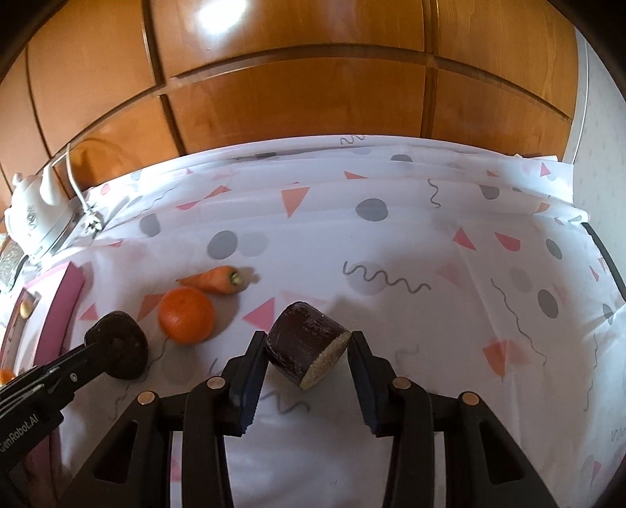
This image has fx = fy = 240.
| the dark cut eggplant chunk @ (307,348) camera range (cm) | 9.7 |
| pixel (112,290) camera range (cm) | 18.0 |
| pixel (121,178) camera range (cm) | 30.1 |
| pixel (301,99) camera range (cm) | 26.7 |
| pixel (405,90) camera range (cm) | 24.3 |
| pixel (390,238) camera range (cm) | 19.3 |
